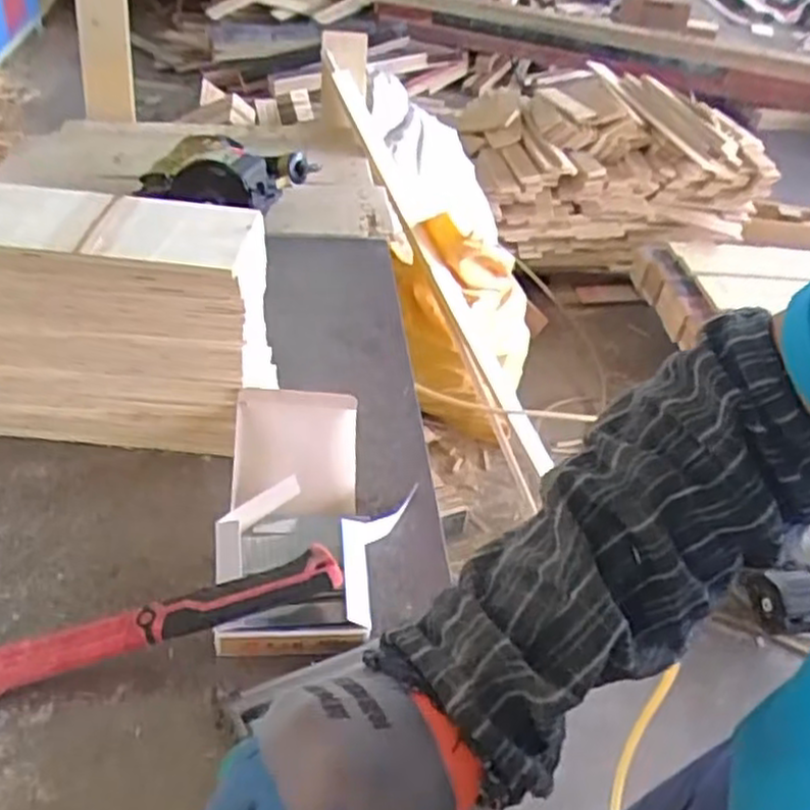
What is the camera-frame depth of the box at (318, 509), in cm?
69.8
